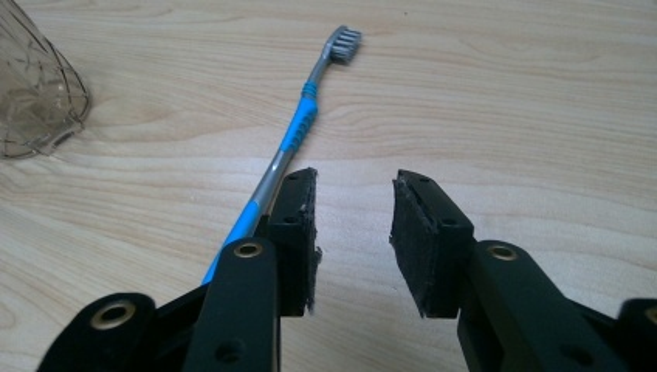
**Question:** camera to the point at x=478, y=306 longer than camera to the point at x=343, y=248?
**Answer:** Nope.

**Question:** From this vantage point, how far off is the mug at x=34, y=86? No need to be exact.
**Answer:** From the lens, the mug at x=34, y=86 is about 18 centimeters away.

